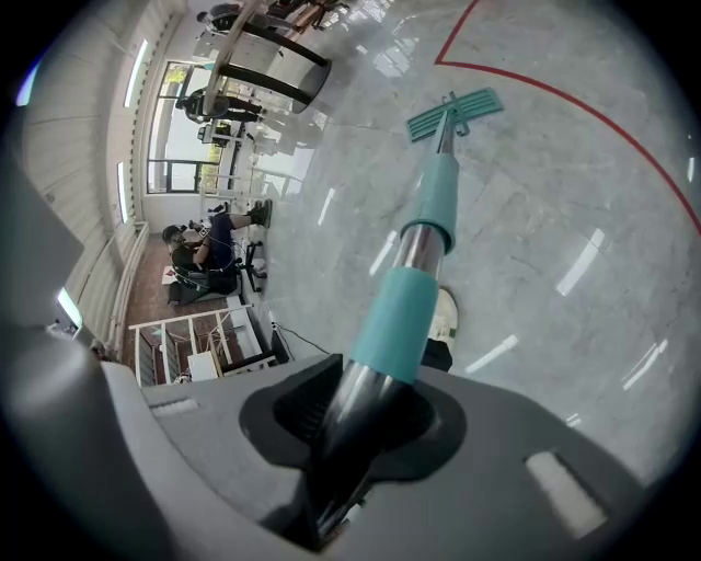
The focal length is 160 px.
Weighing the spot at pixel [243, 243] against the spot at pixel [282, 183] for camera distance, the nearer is the spot at pixel [282, 183].
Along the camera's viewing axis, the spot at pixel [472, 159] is 36.2 cm out.
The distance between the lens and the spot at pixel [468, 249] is 43.2 cm.
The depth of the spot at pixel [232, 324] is 243.2 cm.
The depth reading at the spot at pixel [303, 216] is 101.2 cm.
